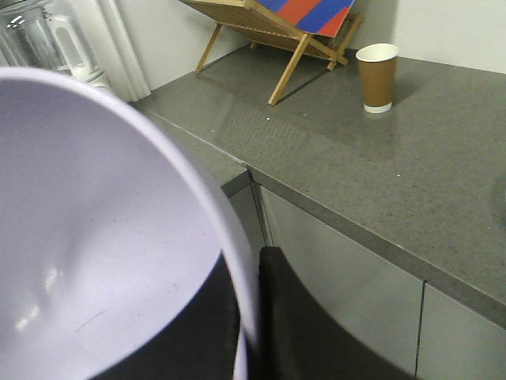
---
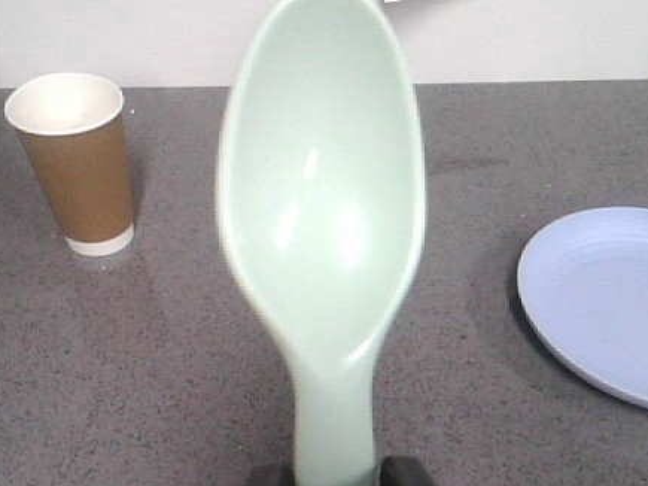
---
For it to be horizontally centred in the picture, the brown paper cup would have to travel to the right.
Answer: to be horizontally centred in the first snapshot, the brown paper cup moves left.
